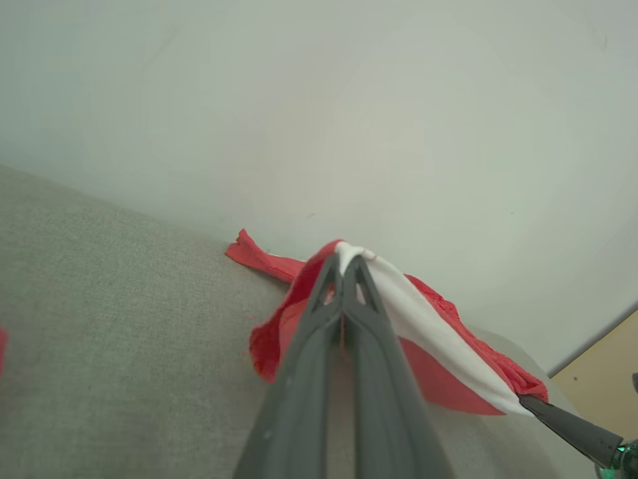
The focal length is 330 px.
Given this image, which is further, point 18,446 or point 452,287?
point 452,287

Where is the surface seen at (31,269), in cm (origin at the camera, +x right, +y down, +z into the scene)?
(-17.0, 1.8, 19.5)

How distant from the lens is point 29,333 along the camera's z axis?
0.542 feet

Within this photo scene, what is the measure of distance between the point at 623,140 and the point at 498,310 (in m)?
0.465

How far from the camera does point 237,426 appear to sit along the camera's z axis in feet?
0.599

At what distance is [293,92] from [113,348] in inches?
13.36

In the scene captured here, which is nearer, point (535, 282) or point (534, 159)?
point (534, 159)

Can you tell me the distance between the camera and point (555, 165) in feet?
1.931

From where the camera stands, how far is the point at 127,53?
1.119 ft

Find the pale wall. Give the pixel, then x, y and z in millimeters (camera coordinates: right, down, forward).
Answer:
(378, 100), at (81, -191, 437)

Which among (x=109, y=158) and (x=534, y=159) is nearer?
(x=109, y=158)

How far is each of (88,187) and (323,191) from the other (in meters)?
0.304

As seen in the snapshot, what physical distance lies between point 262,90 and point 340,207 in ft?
0.680

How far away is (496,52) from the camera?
438 millimetres

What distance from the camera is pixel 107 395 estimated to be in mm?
161

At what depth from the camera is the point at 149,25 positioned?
33.2 cm

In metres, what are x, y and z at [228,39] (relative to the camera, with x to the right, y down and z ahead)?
(-0.100, -0.222, 0.356)

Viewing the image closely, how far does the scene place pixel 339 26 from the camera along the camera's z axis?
14.75 inches
